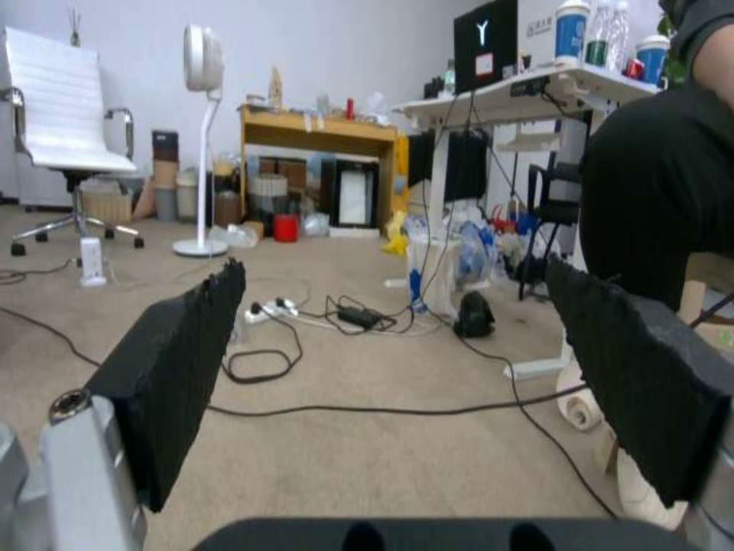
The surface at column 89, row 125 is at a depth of 233 centimeters.
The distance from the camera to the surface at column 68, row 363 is 111 centimeters.
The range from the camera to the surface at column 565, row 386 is 106 centimeters.
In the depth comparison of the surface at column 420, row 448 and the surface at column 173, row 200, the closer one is the surface at column 420, row 448.
